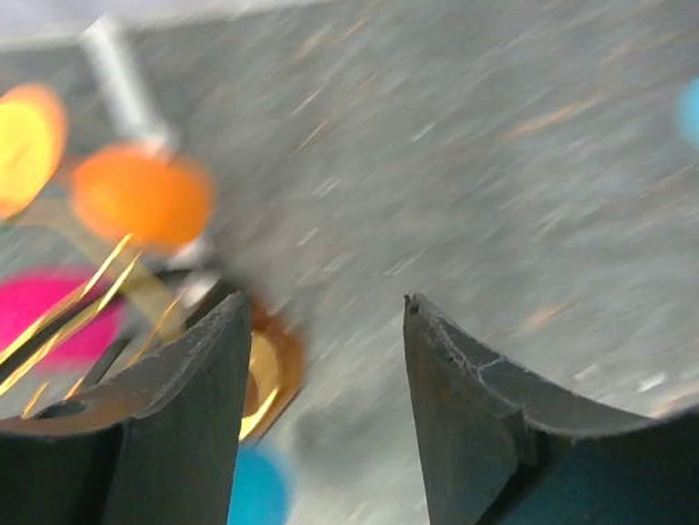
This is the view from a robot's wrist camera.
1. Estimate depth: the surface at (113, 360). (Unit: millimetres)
About 355 millimetres.
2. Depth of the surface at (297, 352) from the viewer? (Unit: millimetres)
About 521 millimetres.
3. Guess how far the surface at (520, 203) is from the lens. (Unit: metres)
About 0.482 metres.
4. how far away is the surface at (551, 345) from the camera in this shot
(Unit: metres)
About 0.461 metres.
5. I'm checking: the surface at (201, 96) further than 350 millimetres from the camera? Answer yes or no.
Yes.
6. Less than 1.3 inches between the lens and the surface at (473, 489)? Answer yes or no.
No.
